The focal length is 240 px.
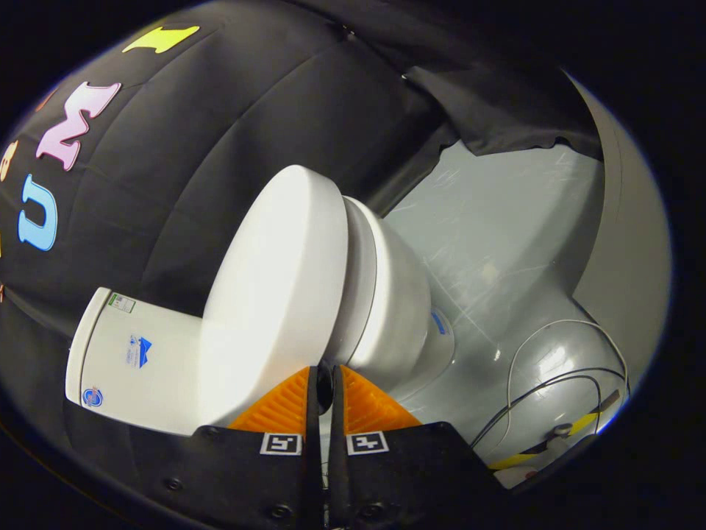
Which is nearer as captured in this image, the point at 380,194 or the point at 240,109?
the point at 240,109

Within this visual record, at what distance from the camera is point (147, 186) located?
1.567 ft

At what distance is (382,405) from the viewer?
0.10 m

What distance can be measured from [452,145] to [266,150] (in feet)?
2.44

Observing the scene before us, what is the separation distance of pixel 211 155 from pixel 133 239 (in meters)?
0.40

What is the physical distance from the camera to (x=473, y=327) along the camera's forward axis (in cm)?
52.4

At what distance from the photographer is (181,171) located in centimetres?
51.2

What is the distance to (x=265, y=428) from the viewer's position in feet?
0.24

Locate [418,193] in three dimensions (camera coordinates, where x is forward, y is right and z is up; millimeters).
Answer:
(875, 256, 314)

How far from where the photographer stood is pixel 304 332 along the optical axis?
13.9 centimetres

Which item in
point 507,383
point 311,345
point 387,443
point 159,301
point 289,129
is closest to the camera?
point 387,443

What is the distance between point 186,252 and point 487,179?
3.413 feet

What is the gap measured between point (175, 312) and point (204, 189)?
410 mm

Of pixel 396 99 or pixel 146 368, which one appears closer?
pixel 146 368

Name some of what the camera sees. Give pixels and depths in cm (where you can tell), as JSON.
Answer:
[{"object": "grey floor", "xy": [496, 221], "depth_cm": 60.5}, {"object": "bowl", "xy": [396, 302]}]

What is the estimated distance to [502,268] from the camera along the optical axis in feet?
1.78

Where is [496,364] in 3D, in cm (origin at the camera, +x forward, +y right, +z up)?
(44.2, 34.1, -25.3)

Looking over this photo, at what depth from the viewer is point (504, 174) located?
0.64 metres
